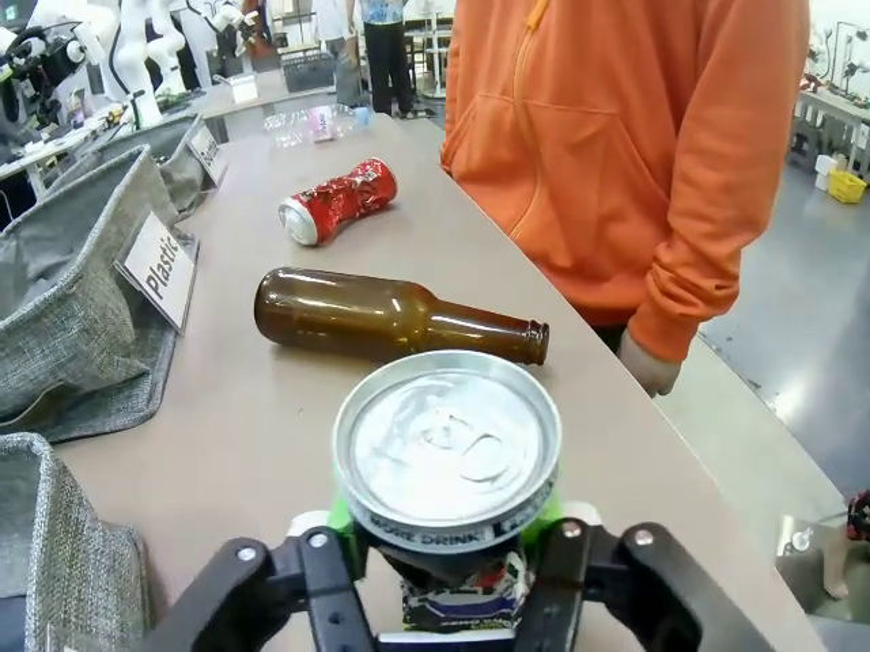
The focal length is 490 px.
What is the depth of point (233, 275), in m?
0.428
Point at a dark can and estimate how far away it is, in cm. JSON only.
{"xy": [446, 448], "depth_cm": 10.4}
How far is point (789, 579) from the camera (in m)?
0.878
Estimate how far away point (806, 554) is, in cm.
91.0
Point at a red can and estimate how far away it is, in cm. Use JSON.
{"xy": [337, 201], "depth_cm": 46.2}
